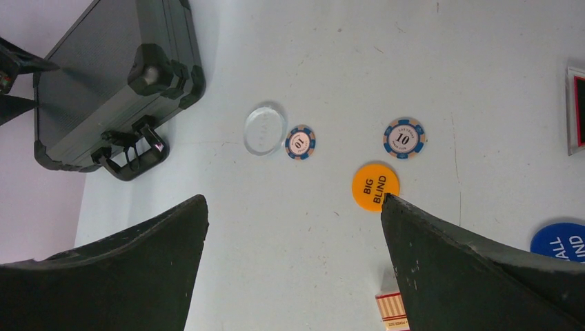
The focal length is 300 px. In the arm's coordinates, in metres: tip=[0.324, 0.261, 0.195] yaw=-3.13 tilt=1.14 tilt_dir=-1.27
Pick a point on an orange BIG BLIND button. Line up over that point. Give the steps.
Orange BIG BLIND button: pixel (374, 183)
Where the gripper would land: (388, 210)
Error right in the picture ~ -0.012 m
Error up in the picture ~ 0.028 m
Picture right, in the arm's axes = (cos(yaw), sin(yaw)) = (cos(-3.13), sin(-3.13)) = (-1.000, -0.012)
Picture up, in the arm's axes = (-sin(yaw), cos(yaw)) = (0.012, -1.000)
Move = error right * picture right + error up * picture up = -0.012 * (-1.000, -0.012) + 0.028 * (0.012, -1.000) = (0.012, -0.028) m
Target = tip + move = (0.324, 0.261) + (0.012, -0.028) = (0.336, 0.233) m
Distance to move = sqrt(0.012**2 + (-0.028)**2) = 0.030 m
Lined up before moving (within 0.02 m)? 0.030 >= 0.02, so no
